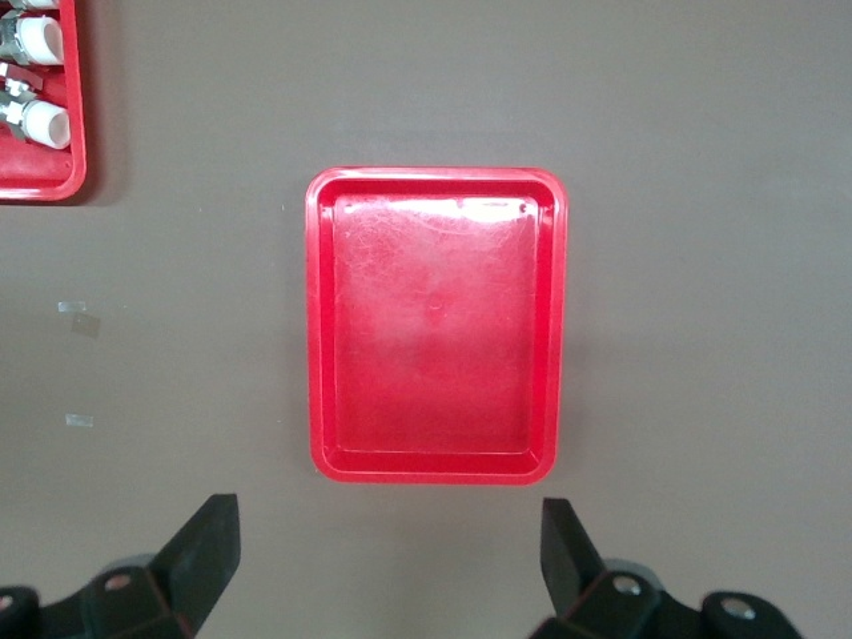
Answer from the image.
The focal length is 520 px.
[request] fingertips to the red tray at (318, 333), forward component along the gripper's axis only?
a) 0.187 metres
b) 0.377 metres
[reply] b
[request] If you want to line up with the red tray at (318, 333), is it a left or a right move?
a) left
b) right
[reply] a
